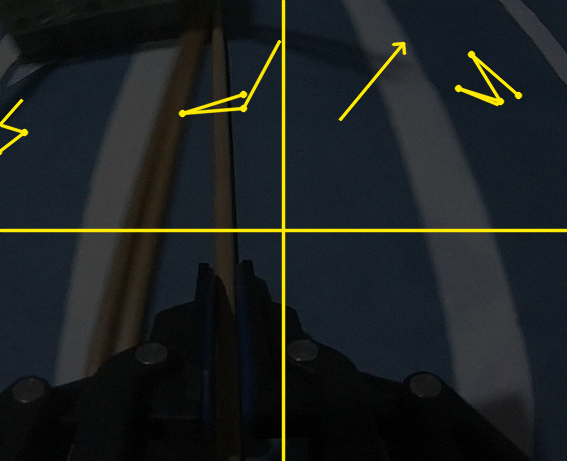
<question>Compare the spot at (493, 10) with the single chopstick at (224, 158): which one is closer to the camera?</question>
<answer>The single chopstick at (224, 158)</answer>
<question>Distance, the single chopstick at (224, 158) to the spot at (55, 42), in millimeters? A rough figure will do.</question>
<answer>157 millimeters</answer>
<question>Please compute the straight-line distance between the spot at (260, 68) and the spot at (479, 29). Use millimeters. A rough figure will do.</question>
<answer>154 millimeters</answer>
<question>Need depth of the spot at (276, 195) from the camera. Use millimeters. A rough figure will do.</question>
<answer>155 millimeters</answer>
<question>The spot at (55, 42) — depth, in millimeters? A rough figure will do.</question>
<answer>204 millimeters</answer>
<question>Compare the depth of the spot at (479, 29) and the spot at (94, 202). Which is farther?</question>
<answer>The spot at (479, 29)</answer>
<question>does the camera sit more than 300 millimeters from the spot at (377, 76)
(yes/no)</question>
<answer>No</answer>
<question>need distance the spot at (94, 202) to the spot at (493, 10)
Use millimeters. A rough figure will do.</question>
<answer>293 millimeters</answer>
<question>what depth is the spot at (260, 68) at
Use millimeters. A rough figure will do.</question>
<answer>195 millimeters</answer>
